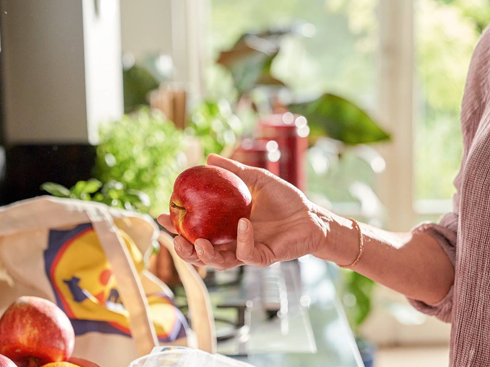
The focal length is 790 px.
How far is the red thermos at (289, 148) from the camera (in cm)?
219.1
